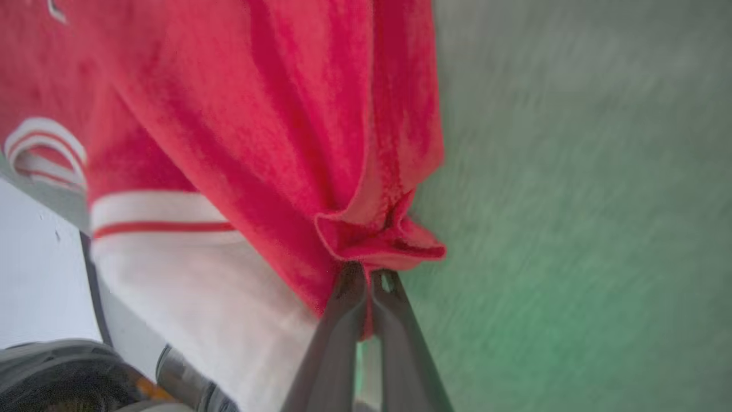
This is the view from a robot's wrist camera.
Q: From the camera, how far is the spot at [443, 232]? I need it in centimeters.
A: 10.2 centimeters
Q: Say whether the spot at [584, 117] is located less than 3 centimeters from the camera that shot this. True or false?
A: false
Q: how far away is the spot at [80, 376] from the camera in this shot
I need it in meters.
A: 0.296 meters
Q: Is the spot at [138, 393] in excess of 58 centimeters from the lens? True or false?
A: false
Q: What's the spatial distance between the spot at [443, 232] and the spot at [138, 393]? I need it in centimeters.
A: 43.3 centimeters
